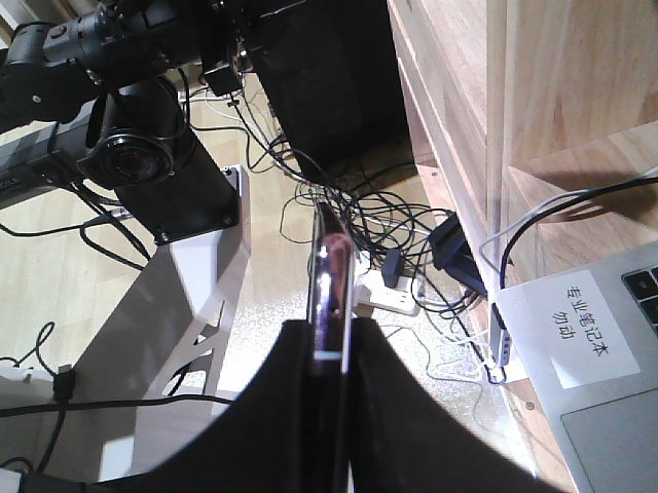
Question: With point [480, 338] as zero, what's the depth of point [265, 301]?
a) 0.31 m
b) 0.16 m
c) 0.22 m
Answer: a)

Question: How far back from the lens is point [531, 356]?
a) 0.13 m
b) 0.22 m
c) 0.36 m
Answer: c)

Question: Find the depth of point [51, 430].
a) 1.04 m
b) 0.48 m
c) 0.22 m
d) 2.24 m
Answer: b)

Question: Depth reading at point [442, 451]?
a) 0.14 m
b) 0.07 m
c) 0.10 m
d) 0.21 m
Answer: b)

